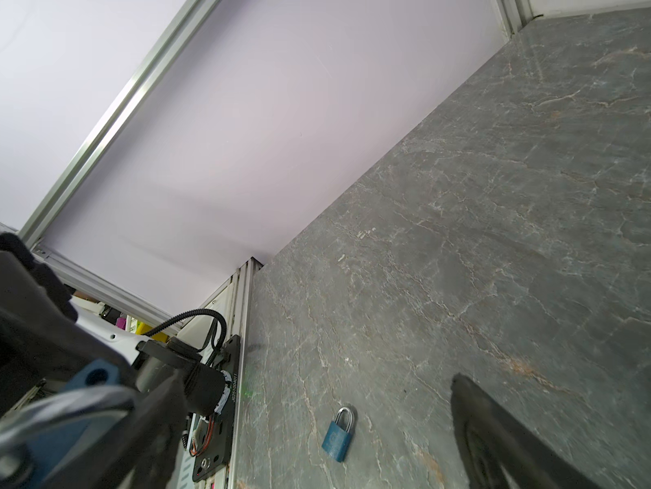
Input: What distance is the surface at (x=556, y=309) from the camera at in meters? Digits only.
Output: 0.227
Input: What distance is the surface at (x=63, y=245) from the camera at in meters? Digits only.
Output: 0.605
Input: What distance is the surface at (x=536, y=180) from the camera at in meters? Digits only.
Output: 0.300
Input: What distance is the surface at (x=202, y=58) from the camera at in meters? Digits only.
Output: 0.470
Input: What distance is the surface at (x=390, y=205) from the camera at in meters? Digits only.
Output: 0.445
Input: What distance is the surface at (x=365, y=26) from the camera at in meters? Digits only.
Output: 0.489
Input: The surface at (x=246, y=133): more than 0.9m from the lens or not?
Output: no
